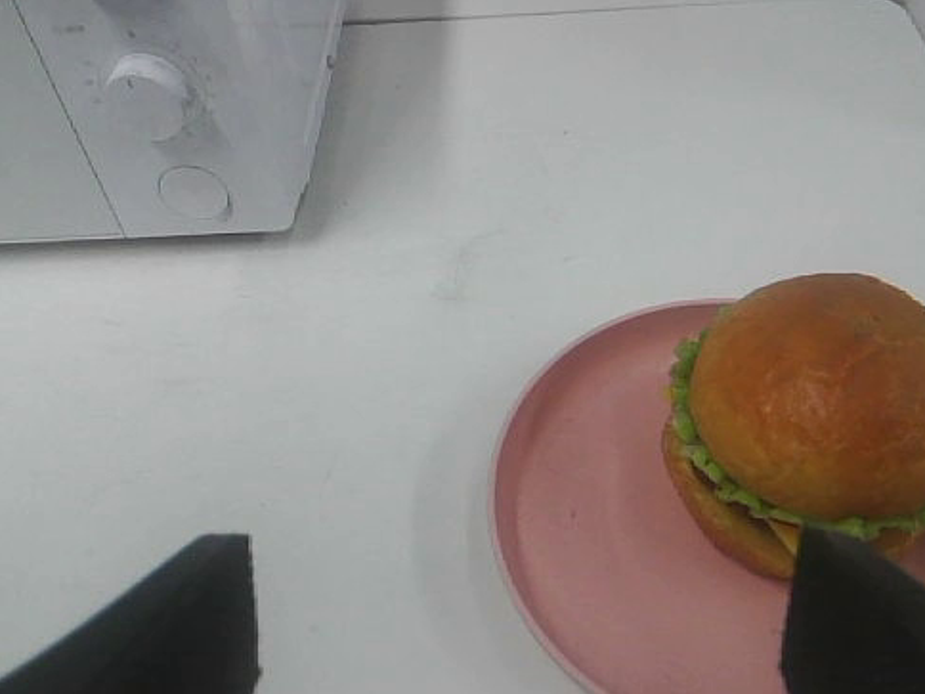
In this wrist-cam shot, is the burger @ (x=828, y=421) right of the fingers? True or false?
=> true
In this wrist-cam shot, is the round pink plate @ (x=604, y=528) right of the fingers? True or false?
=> true
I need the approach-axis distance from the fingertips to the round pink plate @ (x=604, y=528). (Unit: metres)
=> roughly 0.251 m
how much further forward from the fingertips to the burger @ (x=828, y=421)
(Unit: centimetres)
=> roughly 18.7 cm
